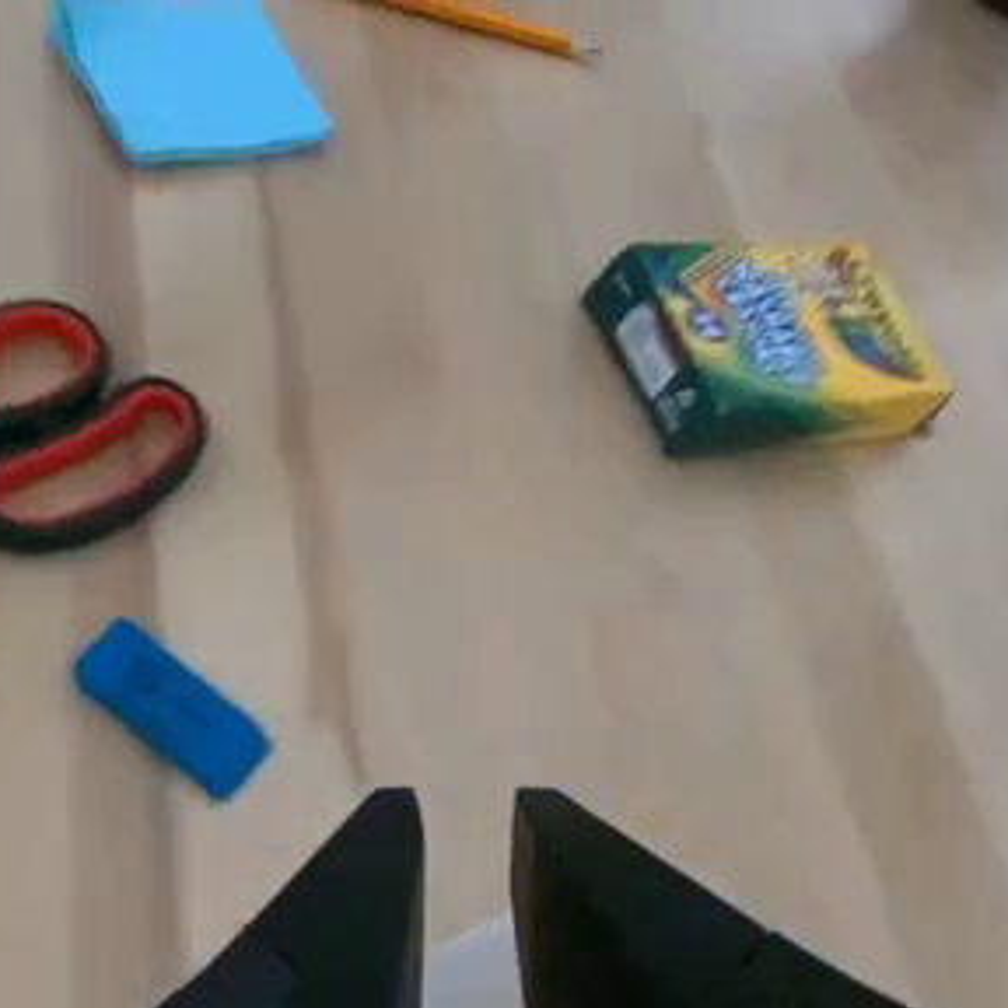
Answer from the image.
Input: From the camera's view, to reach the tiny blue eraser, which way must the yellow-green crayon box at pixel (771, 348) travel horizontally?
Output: left
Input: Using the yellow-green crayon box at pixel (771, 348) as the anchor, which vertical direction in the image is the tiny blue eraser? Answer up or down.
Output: down
